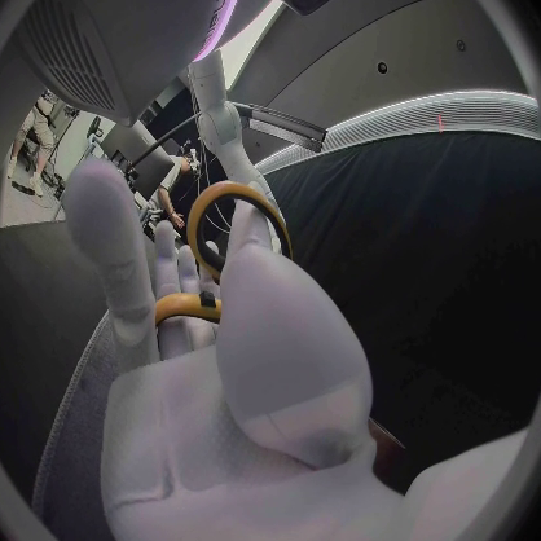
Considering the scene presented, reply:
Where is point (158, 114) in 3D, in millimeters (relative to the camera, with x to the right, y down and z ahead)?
(-1692, -1927, 1887)

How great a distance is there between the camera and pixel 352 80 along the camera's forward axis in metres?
0.988

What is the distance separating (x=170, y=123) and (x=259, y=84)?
1593 millimetres

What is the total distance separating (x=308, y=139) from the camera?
0.684 metres

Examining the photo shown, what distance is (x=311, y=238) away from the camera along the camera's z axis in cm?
140.1

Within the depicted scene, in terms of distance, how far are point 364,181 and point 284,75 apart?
1076 mm

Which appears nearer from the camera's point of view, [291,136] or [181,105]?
[291,136]

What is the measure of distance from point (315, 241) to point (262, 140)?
63.52 inches

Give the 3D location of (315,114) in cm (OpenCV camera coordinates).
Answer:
(47.4, -123.0, 143.7)

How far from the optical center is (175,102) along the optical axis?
194.1 cm

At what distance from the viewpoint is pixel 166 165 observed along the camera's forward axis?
1025 mm

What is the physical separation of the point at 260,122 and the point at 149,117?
8.557 feet

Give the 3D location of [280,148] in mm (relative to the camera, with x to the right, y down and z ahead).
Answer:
(155, -1339, 2159)

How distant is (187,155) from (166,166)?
0.793 metres

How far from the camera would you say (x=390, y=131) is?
1.133 m

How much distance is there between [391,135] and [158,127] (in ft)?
9.917

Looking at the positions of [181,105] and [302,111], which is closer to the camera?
[302,111]

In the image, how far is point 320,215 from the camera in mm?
1447

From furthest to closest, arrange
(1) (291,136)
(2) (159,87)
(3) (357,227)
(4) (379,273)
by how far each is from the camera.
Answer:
1. (3) (357,227)
2. (4) (379,273)
3. (1) (291,136)
4. (2) (159,87)

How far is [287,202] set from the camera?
1.884 meters

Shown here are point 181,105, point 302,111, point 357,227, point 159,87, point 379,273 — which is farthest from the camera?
point 181,105

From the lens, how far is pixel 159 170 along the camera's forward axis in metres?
1.023

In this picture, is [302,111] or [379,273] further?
[302,111]
